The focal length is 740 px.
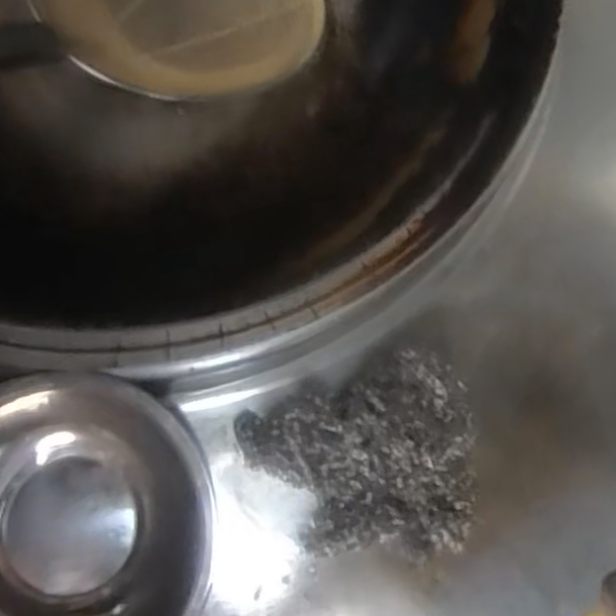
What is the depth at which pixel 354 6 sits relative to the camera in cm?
74.3

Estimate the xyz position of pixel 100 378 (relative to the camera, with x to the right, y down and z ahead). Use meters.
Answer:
(-0.136, 0.043, 0.490)

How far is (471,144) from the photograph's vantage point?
0.565 m

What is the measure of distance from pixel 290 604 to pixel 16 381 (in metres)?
0.240

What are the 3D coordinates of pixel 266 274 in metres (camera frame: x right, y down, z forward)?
(-0.034, -0.030, 0.590)

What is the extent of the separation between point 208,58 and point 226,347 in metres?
0.359

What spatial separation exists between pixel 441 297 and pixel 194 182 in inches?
10.79

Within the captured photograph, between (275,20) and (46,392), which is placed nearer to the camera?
(46,392)

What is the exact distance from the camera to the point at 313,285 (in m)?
0.525

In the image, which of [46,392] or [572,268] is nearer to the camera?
[46,392]

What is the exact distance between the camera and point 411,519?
534mm

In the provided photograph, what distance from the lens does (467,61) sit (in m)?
0.627

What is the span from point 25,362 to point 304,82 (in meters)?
0.414

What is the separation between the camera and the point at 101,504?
0.533 metres

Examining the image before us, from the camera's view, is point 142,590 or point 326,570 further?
point 326,570

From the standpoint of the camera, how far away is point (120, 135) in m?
0.713

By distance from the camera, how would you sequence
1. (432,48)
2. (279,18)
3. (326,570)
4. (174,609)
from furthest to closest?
1. (279,18)
2. (432,48)
3. (326,570)
4. (174,609)

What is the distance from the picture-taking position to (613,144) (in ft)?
2.350

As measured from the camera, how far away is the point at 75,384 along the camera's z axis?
1.607 feet

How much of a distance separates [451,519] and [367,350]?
126mm

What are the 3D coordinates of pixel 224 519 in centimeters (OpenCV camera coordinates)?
(-5.9, 14.2, 54.3)

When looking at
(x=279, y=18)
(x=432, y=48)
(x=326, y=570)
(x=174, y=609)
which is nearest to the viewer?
(x=174, y=609)

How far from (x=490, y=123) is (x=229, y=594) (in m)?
0.387
